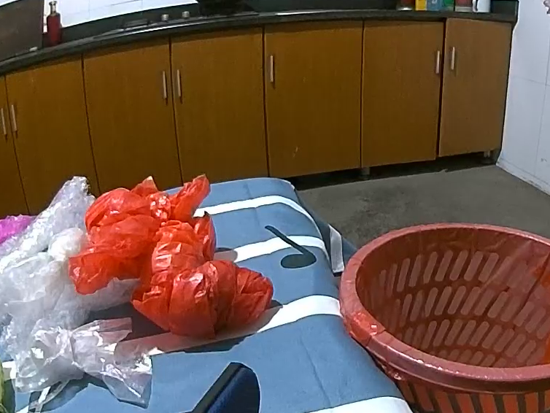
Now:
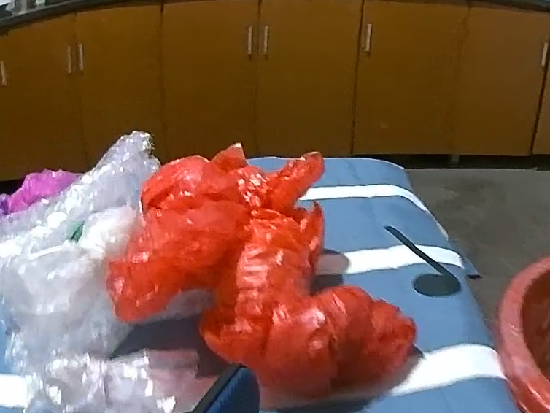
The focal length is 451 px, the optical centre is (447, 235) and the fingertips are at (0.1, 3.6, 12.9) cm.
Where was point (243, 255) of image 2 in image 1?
[155, 249]
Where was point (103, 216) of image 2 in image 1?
[61, 235]
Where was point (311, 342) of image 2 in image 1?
[195, 295]
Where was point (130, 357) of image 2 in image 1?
[87, 326]
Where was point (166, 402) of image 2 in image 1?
[110, 347]
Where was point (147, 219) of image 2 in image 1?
[91, 233]
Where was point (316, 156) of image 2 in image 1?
[202, 178]
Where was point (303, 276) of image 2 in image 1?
[197, 260]
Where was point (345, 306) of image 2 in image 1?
[217, 270]
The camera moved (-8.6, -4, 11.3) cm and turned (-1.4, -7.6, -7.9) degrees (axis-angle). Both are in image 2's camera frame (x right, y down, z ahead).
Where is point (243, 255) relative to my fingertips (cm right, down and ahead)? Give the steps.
Same point in image 1: (155, 249)
Lens distortion: too large to triangulate
Estimated depth ≈ 25.5 cm
Right of the camera ≈ -12.5 cm
Down from the camera ≈ 1.2 cm
From the fingertips = (right, down, depth) − fingertips = (-12.5, 1.2, 25.5) − (0.1, 3.6, 12.9) = (-12.6, -2.4, 12.6) cm
Between the fingers? no
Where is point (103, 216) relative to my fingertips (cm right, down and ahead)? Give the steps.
Same point in image 1: (61, 235)
Lens distortion: too large to triangulate
Estimated depth ≈ 21.3 cm
Right of the camera ≈ -20.8 cm
Down from the camera ≈ -1.2 cm
From the fingertips = (right, down, depth) − fingertips = (-20.8, -1.2, 21.3) − (0.1, 3.6, 12.9) = (-20.9, -4.8, 8.4) cm
Between the fingers? no
